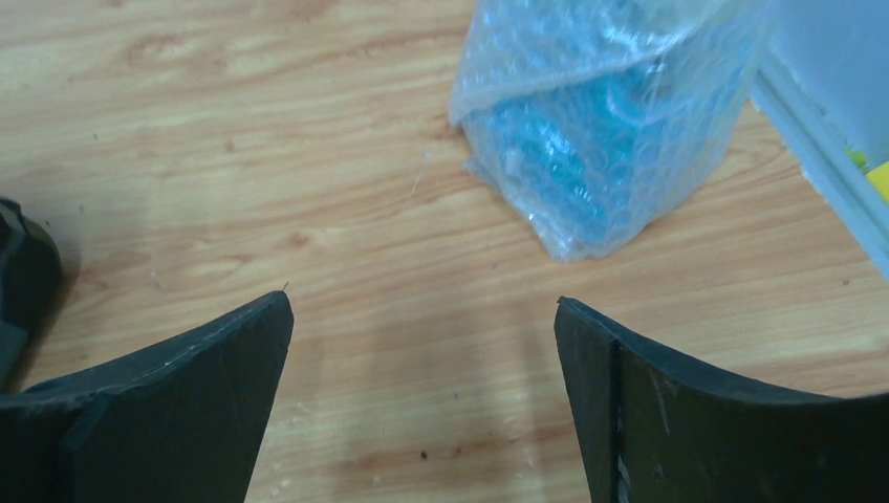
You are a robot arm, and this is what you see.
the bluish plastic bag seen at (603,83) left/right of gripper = right
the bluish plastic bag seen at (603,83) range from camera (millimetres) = 156
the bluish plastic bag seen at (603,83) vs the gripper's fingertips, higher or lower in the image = higher
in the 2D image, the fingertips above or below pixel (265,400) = above
